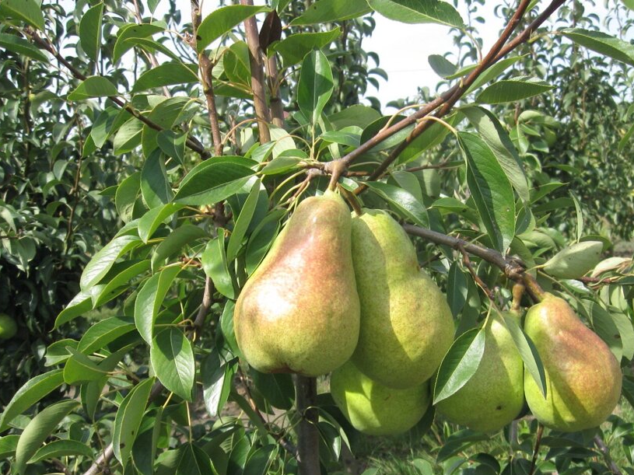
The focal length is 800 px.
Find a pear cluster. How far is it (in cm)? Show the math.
Location: (406, 332)
Edges: (250, 277), (613, 405)
Span in pixels = sqrt((613 - 250)^2 + (405 - 277)^2) = 385 px
Actual span: about 25.6 cm
Depth = focal length * actual span / span in pixels = 800 * 25.6 / 385 = 53.2 cm
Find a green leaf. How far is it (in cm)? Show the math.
Location: (488, 190)
Edges: (468, 132), (508, 246)
Span in pixels = sqrt((508 - 468)^2 + (246 - 132)^2) = 121 px
Actual span: about 7.6 cm
Depth = focal length * actual span / span in pixels = 800 * 7.6 / 121 = 50.2 cm
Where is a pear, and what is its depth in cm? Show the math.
Location: (302, 295)
Edges: (281, 371), (330, 192)
Span in pixels = sqrt((330 - 281)^2 + (371 - 192)^2) = 186 px
Actual span: about 11.5 cm
Depth = focal length * actual span / span in pixels = 800 * 11.5 / 186 = 49.5 cm
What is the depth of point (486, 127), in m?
0.519
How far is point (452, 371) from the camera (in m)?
0.509
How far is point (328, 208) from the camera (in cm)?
52.5
